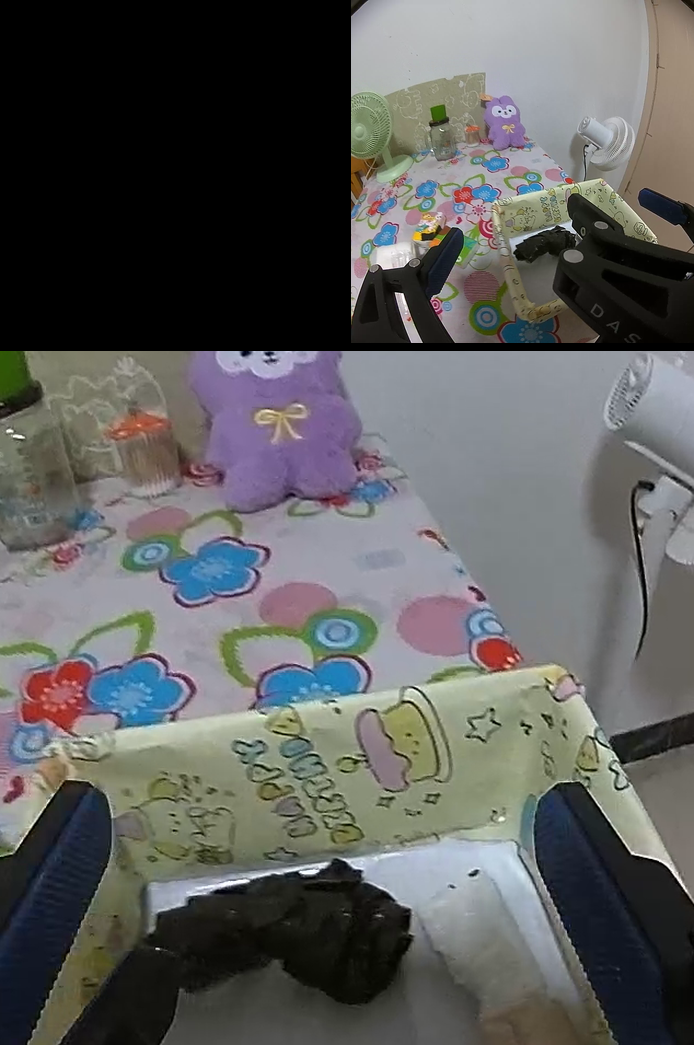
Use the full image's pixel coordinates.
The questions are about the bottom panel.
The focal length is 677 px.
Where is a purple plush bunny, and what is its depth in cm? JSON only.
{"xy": [278, 403], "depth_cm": 55.3}
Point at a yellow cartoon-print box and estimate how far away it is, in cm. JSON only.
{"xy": [327, 774], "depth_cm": 24.6}
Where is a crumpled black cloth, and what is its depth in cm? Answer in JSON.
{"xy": [294, 939], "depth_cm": 22.4}
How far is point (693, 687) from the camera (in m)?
1.081
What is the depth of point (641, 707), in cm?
107.9
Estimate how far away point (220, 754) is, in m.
0.233
